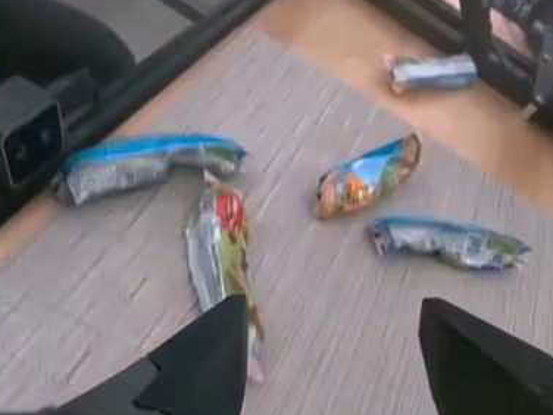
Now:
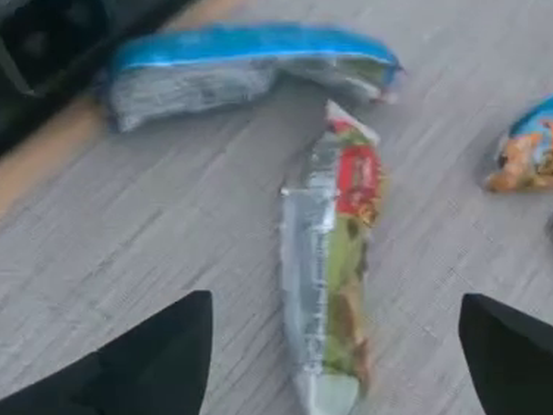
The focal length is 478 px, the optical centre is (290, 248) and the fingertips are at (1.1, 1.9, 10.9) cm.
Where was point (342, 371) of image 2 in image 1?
[248, 326]
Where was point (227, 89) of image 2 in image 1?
[140, 170]
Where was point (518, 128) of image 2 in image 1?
[325, 176]
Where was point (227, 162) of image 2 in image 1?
[145, 219]
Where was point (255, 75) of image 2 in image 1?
[156, 161]
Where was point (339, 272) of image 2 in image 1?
[228, 262]
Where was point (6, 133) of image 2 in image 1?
out of view
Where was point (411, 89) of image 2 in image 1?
[256, 166]
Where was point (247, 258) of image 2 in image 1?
[169, 273]
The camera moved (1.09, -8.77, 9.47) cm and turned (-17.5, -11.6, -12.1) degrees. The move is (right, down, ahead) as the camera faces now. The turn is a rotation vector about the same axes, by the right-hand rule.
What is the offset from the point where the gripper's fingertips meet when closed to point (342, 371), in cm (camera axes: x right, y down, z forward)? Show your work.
Same point in image 1: (248, 326)
Lens distortion: small
Without the rotation = (248, 326) rotated by (17.5, 11.6, 12.1) degrees = (345, 179)
Disparity in y = 179 − 371 = -192 px
Pixels from centre = 179 − 248 = -69 px
Depth = (focal length × move down − pixels from centre × move ahead) ÷ disparity = (478 × (-8.77) − (-69) × 9.47) ÷ (-192) = (-4192.06 − (-653.43)) ÷ (-192) = -3538.63 ÷ (-192) = 18.4 cm
Right of the camera = (x − centre x) × depth ÷ focal length = (342 − 290) × 18.4 ÷ 478 = 2.0 cm
Down from the camera = (y − centre y) × depth ÷ focal length = (371 − 248) × 18.4 ÷ 478 = 4.7 cm
Offset = (right, down, depth) − fingertips = (2.0, 4.7, 18.4) − (1.1, 1.9, 10.9) = (0.9, 2.8, 7.5) cm
Would closing now pinch that exact spot? no
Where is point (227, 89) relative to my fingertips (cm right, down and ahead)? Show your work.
Same point in image 1: (140, 170)
Lens distortion: small
Without the rotation = (140, 170) rotated by (17.5, 11.6, 12.1) degrees = (268, -9)
Disparity in y = -9 − 89 = -98 px
Pixels from centre = -9 − 248 = -257 px
Depth = (focal length × move down − pixels from centre × move ahead) ÷ disparity = (478 × (-8.77) − (-257) × 9.47) ÷ (-98) = (-4192.06 − (-2433.79)) ÷ (-98) = -1758.27 ÷ (-98) = 17.9 cm
Right of the camera = (x − centre x) × depth ÷ focal length = (227 − 290) × 17.9 ÷ 478 = -2.4 cm
Down from the camera = (y − centre y) × depth ÷ focal length = (89 − 248) × 17.9 ÷ 478 = -6.0 cm
Offset = (right, down, depth) − fingertips = (-2.4, -6.0, 17.9) − (1.1, 1.9, 10.9) = (-3.5, -7.9, 7.0) cm
Would closing now pinch that exact spot? no
